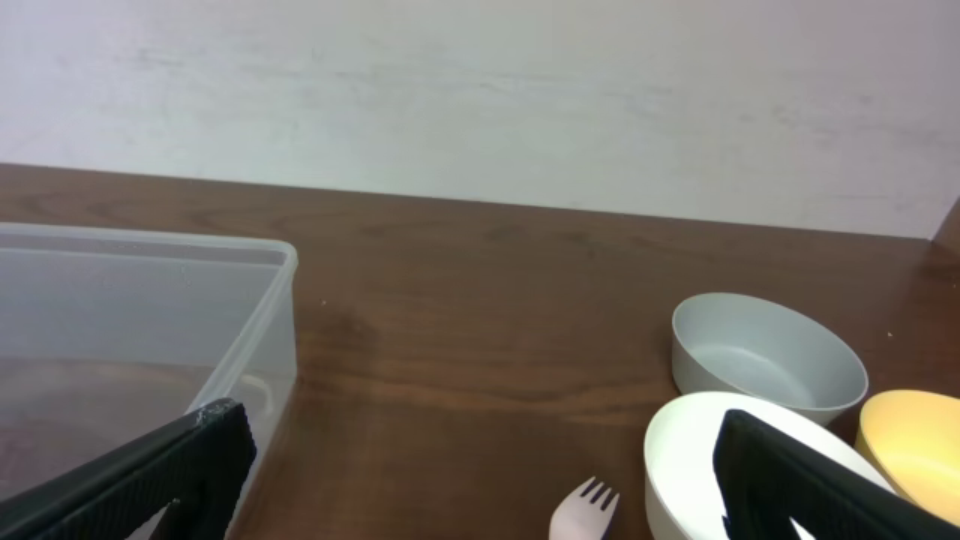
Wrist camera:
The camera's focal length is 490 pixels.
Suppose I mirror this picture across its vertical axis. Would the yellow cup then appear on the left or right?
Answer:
left
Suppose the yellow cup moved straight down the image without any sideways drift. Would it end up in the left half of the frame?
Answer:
no
